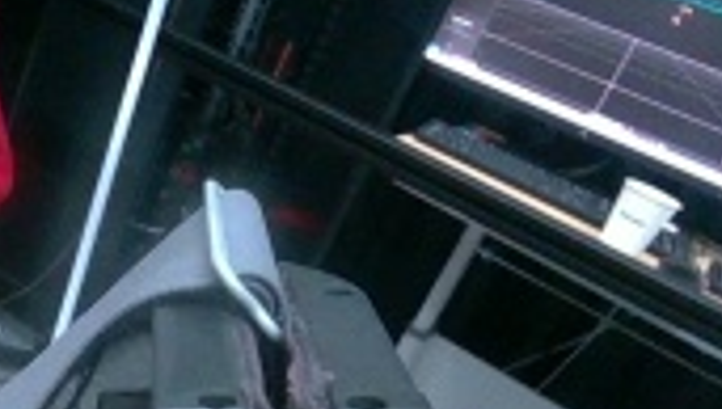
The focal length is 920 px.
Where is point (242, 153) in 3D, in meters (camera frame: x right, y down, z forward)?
(-0.271, -0.115, 2.099)

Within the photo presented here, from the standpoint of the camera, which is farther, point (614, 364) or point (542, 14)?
point (614, 364)

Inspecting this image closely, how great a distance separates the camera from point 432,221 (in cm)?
219.0

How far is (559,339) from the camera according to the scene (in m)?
1.970

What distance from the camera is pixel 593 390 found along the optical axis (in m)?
2.004

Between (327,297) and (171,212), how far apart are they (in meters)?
1.869

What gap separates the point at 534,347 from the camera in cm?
198.3

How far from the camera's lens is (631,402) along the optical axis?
199.8 cm

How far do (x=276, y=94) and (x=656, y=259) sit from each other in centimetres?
55.6

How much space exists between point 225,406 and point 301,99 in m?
1.117

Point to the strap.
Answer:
(158, 276)

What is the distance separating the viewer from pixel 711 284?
1.345 meters

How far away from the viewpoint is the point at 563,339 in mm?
1966

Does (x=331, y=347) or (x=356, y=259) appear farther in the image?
(x=356, y=259)

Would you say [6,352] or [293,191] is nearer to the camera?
[6,352]

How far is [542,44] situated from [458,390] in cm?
62.5

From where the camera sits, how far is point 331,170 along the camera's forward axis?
182.1 centimetres

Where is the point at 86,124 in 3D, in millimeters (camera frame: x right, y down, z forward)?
(-498, -150, 1638)
